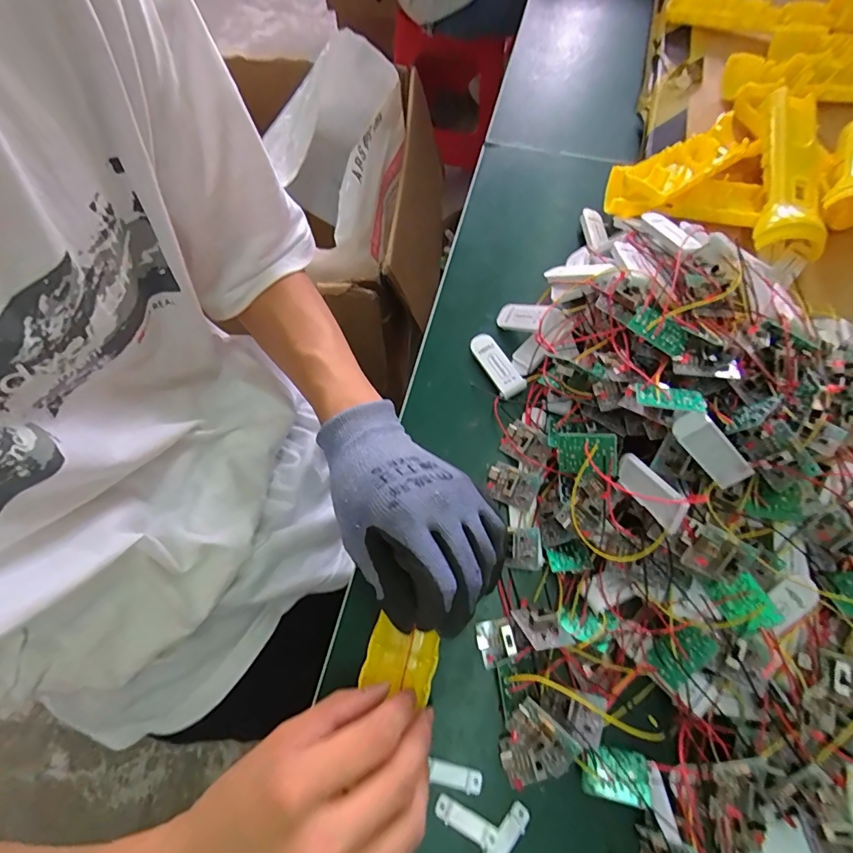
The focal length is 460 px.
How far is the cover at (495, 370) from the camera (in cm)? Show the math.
Edges: (473, 337), (518, 394)
True span ≈ 5.8 cm
Span in the image = √((518 − 473)² + (394 − 337)²) = 73 px
Distance = focal length × true span / span in the image = 460 × 5.8 / 73 = 36.5 cm
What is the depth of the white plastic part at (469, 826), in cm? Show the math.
Edges: (436, 801), (493, 842)
True span ≈ 3.9 cm
Span in the image = √((493 − 436)² + (842 − 801)²) = 70 px
Distance = focal length × true span / span in the image = 460 × 3.9 / 70 = 25.6 cm
